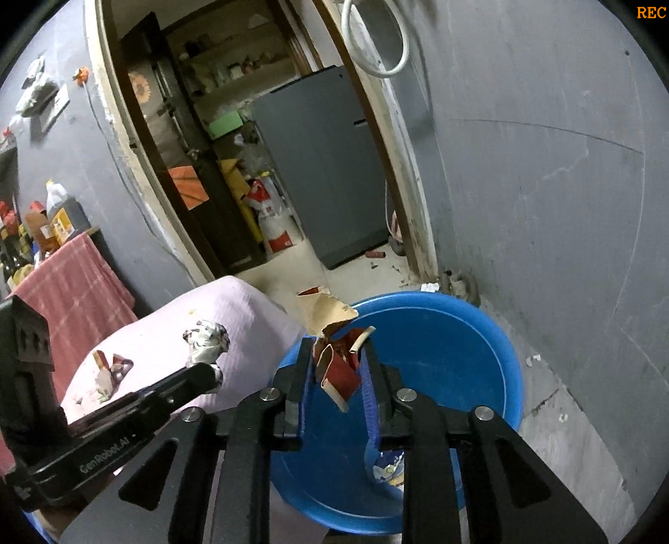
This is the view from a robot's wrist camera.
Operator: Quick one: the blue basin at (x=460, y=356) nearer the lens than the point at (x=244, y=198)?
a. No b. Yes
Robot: b.
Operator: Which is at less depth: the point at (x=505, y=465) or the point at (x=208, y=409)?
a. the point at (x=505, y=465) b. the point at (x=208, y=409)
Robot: a.
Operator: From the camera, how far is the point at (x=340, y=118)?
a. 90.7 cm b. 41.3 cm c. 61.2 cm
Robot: a.
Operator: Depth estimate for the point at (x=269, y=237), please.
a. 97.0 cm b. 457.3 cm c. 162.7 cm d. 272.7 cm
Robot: c.
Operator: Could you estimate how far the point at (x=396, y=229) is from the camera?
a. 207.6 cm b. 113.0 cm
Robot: b.
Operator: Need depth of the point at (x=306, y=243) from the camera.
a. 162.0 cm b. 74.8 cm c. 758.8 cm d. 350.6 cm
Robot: a.
